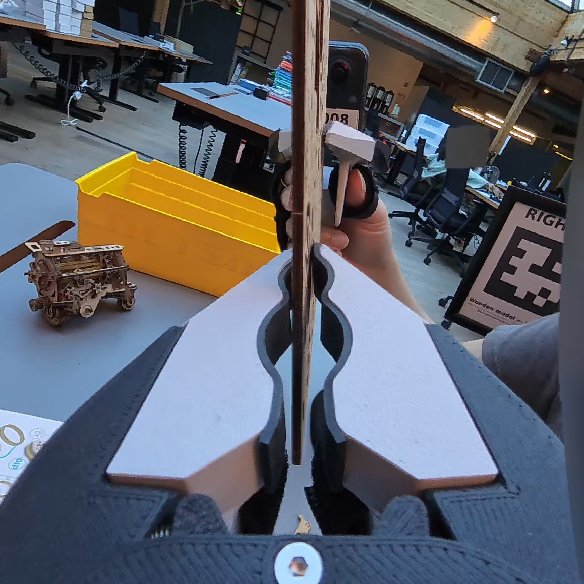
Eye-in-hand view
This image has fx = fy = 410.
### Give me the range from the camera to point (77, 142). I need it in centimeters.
319.2

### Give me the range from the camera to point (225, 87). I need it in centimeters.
259.7

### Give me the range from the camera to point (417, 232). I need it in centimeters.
469.5

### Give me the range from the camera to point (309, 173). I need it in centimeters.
11.8

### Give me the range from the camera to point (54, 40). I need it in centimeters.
281.1

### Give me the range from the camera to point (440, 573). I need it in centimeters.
4.9

